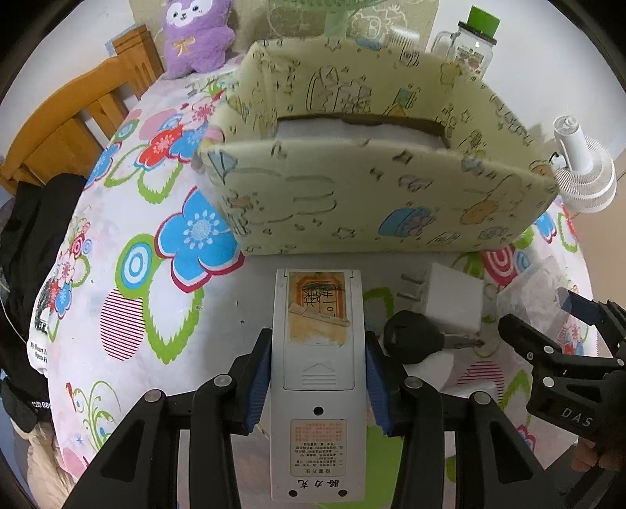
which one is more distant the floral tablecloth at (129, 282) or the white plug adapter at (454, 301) That's the floral tablecloth.
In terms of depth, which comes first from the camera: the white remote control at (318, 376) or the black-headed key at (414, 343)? Should be the white remote control.
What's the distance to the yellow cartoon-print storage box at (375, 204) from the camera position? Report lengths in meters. That's 0.100m.
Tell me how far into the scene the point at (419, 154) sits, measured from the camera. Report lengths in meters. I'd estimate 0.073m.
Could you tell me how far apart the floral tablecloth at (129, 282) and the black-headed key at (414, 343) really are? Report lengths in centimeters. About 21.5cm apart.
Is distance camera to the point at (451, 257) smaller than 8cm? no
